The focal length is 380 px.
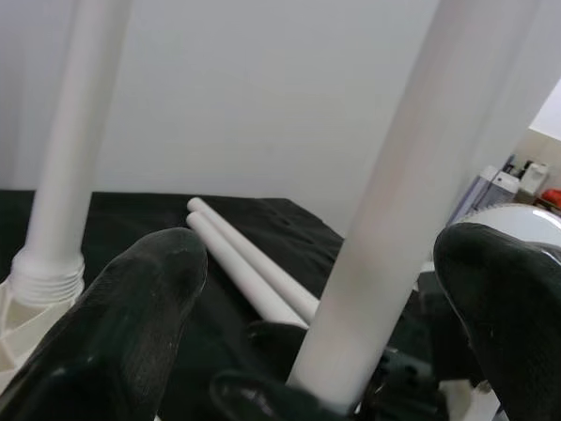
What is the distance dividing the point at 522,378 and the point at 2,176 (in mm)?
542

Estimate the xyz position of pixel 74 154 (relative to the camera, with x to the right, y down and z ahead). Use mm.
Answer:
(-138, -38, 260)

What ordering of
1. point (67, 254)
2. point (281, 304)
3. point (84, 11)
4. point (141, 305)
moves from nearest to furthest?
point (141, 305) → point (84, 11) → point (67, 254) → point (281, 304)

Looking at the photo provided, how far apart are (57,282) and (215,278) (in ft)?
0.65

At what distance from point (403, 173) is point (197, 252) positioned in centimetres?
10.0

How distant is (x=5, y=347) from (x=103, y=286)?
10.01 inches

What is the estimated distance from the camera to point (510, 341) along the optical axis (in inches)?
2.75

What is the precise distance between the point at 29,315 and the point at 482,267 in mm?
307

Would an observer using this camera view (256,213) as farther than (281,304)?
Yes

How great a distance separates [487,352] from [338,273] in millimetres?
101

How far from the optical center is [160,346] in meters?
0.07

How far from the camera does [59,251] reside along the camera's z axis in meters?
0.28

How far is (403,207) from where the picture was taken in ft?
0.53

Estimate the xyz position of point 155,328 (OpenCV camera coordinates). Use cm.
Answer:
(-2.2, 2.1, 6.9)

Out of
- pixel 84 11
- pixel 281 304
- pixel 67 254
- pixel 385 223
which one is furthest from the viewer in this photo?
pixel 281 304

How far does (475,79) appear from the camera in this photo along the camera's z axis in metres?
0.14

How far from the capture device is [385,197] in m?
0.16

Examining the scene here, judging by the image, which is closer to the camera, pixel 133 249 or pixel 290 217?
pixel 133 249

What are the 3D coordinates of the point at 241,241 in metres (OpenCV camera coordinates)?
(-0.054, 0.042, 0.536)

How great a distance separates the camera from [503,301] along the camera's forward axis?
0.239 feet

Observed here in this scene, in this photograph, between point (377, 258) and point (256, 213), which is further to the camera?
point (256, 213)

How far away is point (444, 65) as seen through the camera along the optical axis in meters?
0.15

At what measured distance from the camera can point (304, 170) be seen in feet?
2.84
